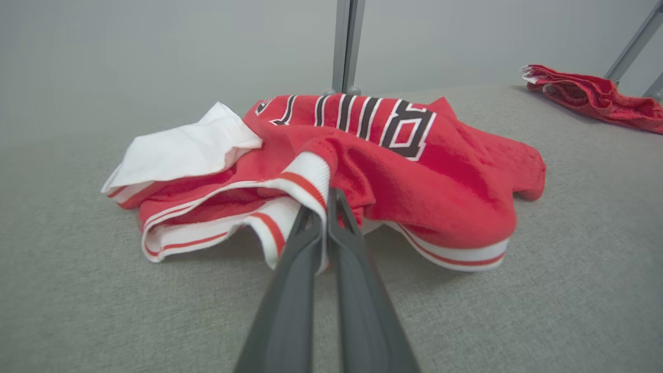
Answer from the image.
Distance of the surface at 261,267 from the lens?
~173mm.
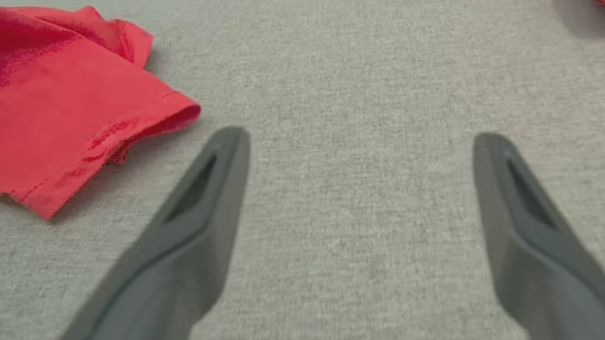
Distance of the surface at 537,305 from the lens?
~77mm.
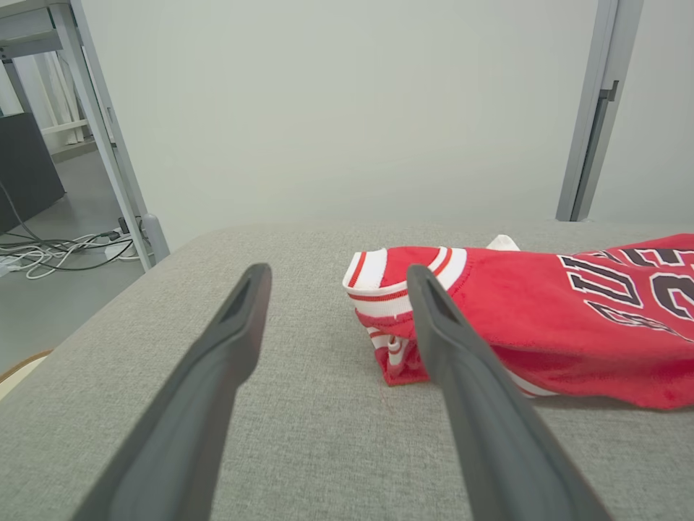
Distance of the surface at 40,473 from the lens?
~203mm.
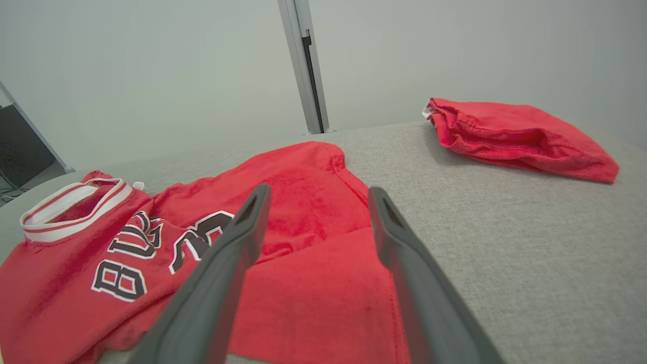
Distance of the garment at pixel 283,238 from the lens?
~205mm.
